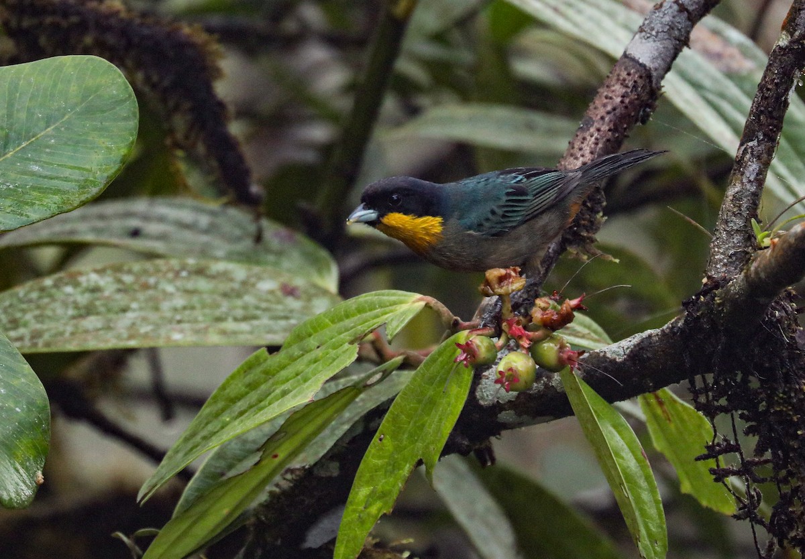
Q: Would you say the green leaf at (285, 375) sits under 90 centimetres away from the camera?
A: Yes
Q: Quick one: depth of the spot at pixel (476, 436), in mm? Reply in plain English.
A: The camera sees the spot at pixel (476, 436) at a depth of 426 millimetres.
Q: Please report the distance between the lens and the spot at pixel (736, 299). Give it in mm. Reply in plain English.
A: Along the camera's viewing axis, the spot at pixel (736, 299) is 380 millimetres out.
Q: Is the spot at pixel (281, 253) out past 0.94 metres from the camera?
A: No
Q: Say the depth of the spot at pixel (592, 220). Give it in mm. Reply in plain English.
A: From the lens, the spot at pixel (592, 220) is about 489 millimetres away.
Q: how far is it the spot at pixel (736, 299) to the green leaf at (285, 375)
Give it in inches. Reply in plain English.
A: The vector from the spot at pixel (736, 299) to the green leaf at (285, 375) has a length of 6.1 inches.
